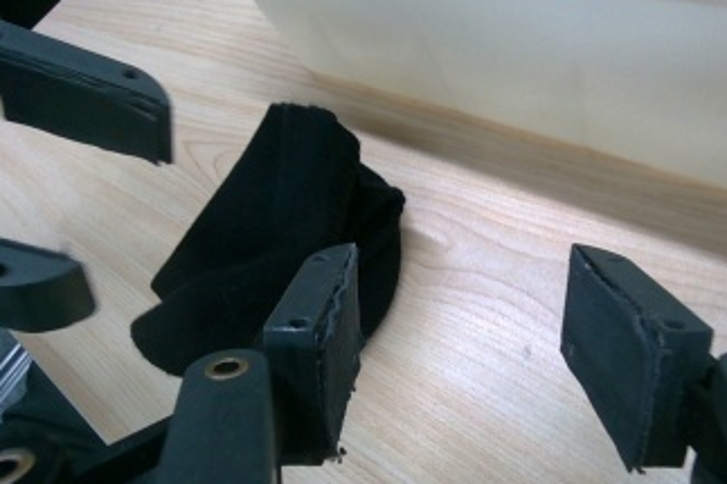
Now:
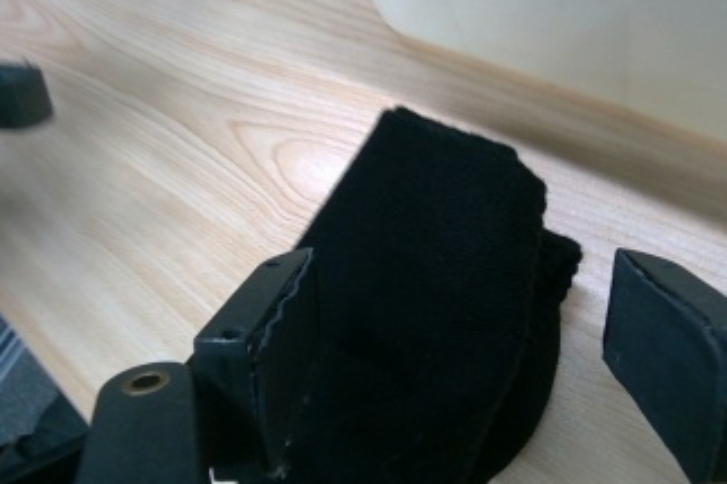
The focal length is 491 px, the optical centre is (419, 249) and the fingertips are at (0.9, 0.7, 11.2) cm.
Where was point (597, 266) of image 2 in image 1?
[437, 221]
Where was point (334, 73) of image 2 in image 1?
[264, 102]
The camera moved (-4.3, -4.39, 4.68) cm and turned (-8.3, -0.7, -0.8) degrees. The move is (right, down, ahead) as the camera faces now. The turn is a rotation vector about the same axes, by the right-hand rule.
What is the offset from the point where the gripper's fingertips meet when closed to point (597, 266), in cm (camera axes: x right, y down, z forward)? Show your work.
Match in image 1: (437, 221)
Lens distortion: small
With the camera's turn undone = (437, 221) rotated by (8.3, 0.7, 0.8) degrees = (444, 149)
Shift in x = 444 - 597 = -153 px
Pixels from centre = 444 - 419 = 25 px
Depth = (focal length * move right - pixels from centre * move ahead) / shift = (491 * (-4.3) - 25 * 4.68) / (-153) = (-2111.3 - 117) / (-153) = -2228.3 / (-153) = 14.6 cm
Right of the camera = (x - centre x) * depth / focal length = (597 - 419) * 14.6 / 491 = 5.3 cm
Down from the camera = (y - centre y) * depth / focal length = (266 - 249) * 14.6 / 491 = 0.5 cm
From the fingertips = (right, down, depth) - fingertips = (5.3, 0.5, 14.6) - (0.9, 0.7, 11.2) = (4.4, -0.2, 3.4) cm
Is that point where the fingertips would close? no
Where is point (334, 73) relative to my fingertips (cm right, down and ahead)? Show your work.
Match in image 1: (264, 102)
Lens distortion: small
With the camera's turn undone = (264, 102) rotated by (8.3, 0.7, 0.8) degrees = (265, 19)
Shift in x = 265 - 334 = -69 px
Pixels from centre = 265 - 419 = -154 px
Depth = (focal length * move right - pixels from centre * move ahead) / shift = (491 * (-4.3) - (-154) * 4.68) / (-69) = (-2111.3 - (-720.72)) / (-69) = -1390.58 / (-69) = 20.2 cm
Right of the camera = (x - centre x) * depth / focal length = (334 - 419) * 20.2 / 491 = -3.5 cm
Down from the camera = (y - centre y) * depth / focal length = (73 - 249) * 20.2 / 491 = -7.2 cm
From the fingertips = (right, down, depth) - fingertips = (-3.5, -7.2, 20.2) - (0.9, 0.7, 11.2) = (-4.4, -7.9, 9.0) cm
Is that point where the fingertips would close? no
